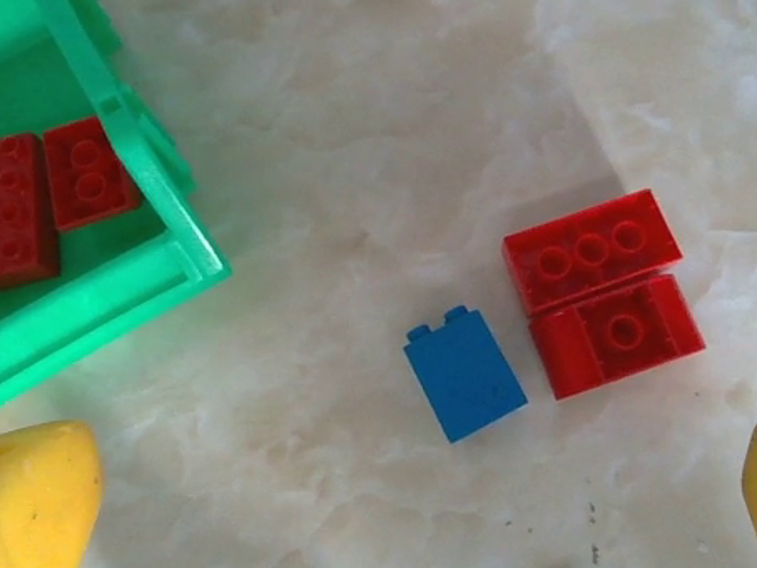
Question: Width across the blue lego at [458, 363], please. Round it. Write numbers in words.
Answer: three centimetres

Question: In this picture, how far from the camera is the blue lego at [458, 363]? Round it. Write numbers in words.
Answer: twenty-four centimetres

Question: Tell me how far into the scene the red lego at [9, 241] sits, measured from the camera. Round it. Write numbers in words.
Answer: twenty-seven centimetres

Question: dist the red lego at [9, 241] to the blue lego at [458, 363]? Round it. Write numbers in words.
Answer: nineteen centimetres

